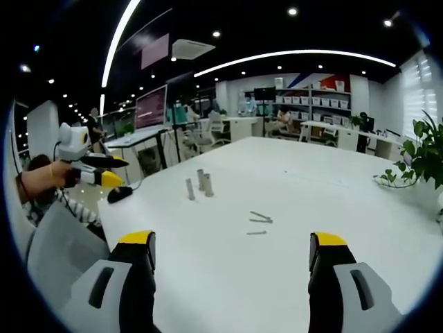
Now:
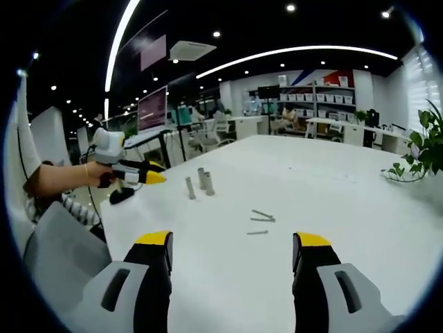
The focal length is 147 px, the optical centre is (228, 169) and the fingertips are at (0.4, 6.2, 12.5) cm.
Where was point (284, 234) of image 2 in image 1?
[283, 235]
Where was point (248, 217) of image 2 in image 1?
[246, 218]
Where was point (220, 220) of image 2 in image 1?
[220, 221]
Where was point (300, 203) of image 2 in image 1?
[295, 206]
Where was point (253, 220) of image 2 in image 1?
[252, 221]
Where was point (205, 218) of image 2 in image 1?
[205, 218]
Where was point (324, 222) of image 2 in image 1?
[318, 223]
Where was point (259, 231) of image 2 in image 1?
[258, 231]
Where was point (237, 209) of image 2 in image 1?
[236, 210]
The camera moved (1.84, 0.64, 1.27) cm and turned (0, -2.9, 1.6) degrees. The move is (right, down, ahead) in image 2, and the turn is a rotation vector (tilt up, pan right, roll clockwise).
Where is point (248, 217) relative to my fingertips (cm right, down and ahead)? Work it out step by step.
Match in image 1: (246, 218)
Lens distortion: small
With the camera's turn undone = (246, 218) rotated by (0, 2.9, -1.6) degrees = (255, 218)
Disparity in x = 255 - 248 = 7 px, too small to triangulate
Estimated depth ≈ 30.8 cm
Right of the camera ≈ 4.3 cm
Down from the camera ≈ 10.5 cm
From the fingertips = (right, down, depth) - fingertips = (4.3, 10.5, 30.8) - (0.4, 6.2, 12.5) = (3.9, 4.3, 18.3) cm
Between the fingers? no
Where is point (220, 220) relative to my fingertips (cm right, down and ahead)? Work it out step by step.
Match in image 1: (220, 221)
Lens distortion: small
With the camera's turn undone = (220, 221) rotated by (0, 2.9, -1.6) degrees = (229, 221)
Disparity in x = 229 - 220 = 9 px, too small to triangulate
Estimated depth ≈ 30.7 cm
Right of the camera ≈ -1.8 cm
Down from the camera ≈ 11.2 cm
From the fingertips = (right, down, depth) - fingertips = (-1.8, 11.2, 30.7) - (0.4, 6.2, 12.5) = (-2.2, 5.0, 18.2) cm
Between the fingers? no
